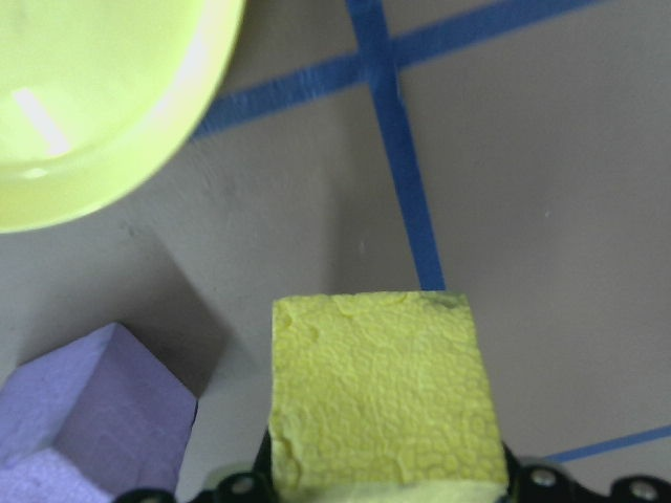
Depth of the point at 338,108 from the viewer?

~6.4 inches

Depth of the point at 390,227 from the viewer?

~7.5 inches

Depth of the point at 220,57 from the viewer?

~5.2 inches

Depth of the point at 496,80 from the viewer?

~6.3 inches

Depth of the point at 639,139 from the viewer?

~6.9 inches

